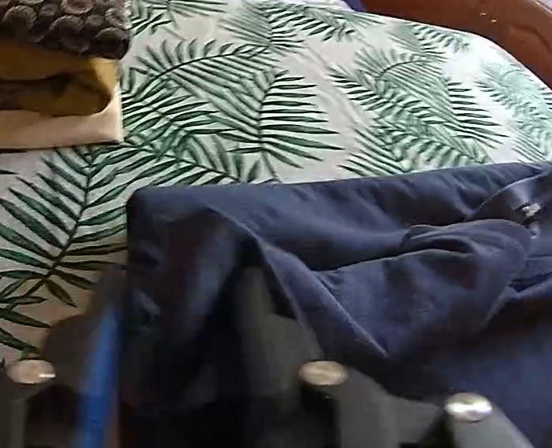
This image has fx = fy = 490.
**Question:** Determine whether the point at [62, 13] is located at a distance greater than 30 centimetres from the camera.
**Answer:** No.

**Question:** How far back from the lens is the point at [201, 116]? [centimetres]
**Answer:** 28.7 centimetres.

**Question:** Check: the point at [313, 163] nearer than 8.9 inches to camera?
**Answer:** No.

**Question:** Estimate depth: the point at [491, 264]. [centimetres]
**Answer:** 18.3 centimetres.

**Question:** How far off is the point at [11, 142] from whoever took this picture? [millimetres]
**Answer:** 219 millimetres.

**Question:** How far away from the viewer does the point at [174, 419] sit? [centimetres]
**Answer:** 13.6 centimetres.

